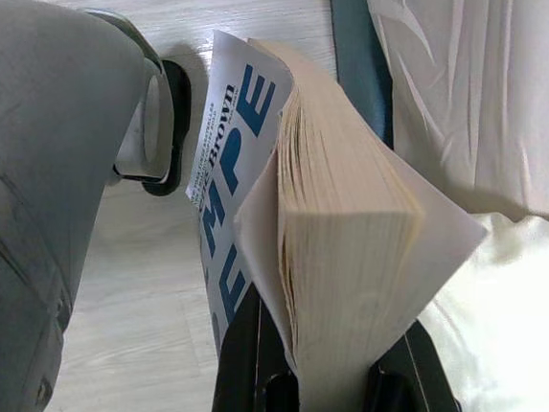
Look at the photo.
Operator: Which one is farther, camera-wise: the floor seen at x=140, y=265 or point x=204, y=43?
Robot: the floor seen at x=140, y=265
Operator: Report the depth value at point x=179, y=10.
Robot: about 542 millimetres
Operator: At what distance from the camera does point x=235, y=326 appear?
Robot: about 70 millimetres
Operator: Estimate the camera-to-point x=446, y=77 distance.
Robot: about 265 millimetres
